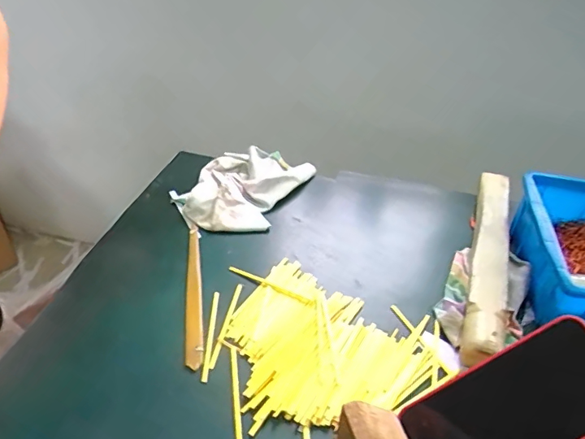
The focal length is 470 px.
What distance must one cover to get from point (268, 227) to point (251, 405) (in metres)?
0.239

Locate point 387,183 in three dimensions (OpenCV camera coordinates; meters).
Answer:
(0.144, -0.054, 0.710)

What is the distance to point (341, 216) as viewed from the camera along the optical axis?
25.61 inches

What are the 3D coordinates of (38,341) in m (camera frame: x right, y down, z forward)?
(-0.254, 0.122, 0.473)

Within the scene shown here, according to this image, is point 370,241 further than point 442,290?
Yes

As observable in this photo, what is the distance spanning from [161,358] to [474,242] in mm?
387

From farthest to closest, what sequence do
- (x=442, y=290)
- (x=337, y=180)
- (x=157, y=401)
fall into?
(x=337, y=180)
(x=442, y=290)
(x=157, y=401)

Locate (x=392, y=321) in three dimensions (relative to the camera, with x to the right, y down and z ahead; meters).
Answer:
(0.105, 0.108, 0.499)

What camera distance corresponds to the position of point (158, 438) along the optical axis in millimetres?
394

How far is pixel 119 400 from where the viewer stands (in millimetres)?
423

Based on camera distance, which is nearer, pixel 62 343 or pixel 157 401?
pixel 157 401

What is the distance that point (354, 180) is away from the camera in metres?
0.713

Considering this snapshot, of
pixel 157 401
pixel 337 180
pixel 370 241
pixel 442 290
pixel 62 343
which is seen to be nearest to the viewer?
pixel 157 401

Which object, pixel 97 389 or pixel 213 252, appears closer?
pixel 97 389

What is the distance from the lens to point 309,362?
451 millimetres

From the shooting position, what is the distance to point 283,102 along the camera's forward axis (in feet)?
5.250

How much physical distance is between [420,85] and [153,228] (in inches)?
31.53

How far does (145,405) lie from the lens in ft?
1.375

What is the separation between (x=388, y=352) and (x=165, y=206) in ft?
1.152

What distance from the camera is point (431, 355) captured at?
466 mm

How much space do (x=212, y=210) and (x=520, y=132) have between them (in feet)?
2.601

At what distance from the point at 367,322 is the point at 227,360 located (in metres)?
0.147

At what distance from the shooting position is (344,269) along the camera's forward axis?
56.0 centimetres
